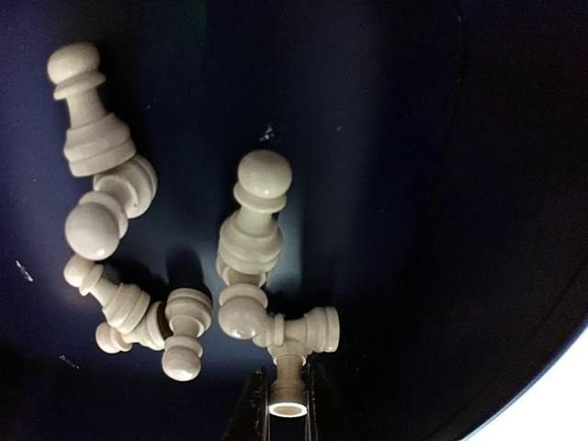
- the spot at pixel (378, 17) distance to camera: 6 centimeters
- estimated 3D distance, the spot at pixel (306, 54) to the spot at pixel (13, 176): 9 centimeters
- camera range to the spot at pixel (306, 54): 6 centimeters
